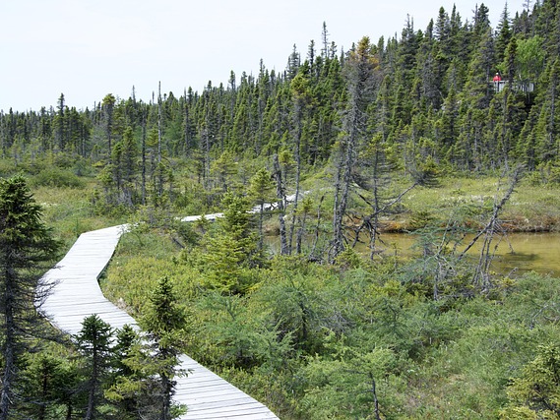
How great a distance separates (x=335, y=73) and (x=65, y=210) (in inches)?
2057

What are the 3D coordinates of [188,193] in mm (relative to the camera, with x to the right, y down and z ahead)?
(-6624, -1210, 31610)

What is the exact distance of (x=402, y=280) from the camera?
1417cm

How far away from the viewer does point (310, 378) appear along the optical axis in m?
6.76

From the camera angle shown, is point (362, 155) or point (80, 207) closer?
point (362, 155)

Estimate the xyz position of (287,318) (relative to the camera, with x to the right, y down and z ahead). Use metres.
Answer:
(0.16, 2.17, 8.84)

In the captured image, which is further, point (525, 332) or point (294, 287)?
point (294, 287)

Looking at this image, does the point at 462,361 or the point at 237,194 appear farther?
the point at 237,194

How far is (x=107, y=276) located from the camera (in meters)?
12.1

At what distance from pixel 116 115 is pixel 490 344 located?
33.4 m

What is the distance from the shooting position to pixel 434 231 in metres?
15.0

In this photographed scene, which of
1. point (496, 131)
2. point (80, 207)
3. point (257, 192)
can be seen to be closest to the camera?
point (257, 192)

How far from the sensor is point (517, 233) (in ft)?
99.2

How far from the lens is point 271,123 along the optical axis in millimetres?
60459

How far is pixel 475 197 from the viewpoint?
3571 cm

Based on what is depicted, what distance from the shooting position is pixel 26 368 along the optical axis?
4630 mm

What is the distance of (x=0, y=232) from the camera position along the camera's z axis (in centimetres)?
451

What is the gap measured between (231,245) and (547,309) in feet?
25.8

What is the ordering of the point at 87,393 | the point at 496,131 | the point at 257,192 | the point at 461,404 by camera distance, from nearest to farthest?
the point at 87,393, the point at 461,404, the point at 257,192, the point at 496,131

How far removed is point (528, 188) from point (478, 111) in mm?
15962

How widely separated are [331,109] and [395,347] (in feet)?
173

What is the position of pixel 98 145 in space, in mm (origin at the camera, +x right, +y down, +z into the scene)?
(-23528, -8438, 56433)

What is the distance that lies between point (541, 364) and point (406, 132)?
49.7 meters
